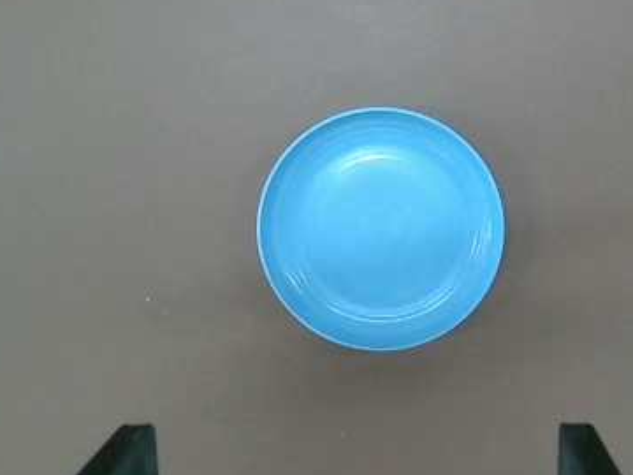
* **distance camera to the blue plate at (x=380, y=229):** 0.561 m
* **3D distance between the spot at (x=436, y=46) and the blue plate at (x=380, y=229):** 0.156 m
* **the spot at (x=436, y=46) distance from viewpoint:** 0.536 m
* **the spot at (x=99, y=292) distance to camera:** 0.604 m
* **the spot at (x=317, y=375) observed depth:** 0.597 m
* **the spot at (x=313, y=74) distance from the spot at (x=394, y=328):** 0.218 m
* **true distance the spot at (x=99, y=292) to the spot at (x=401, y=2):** 0.349 m
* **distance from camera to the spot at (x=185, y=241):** 0.588 m
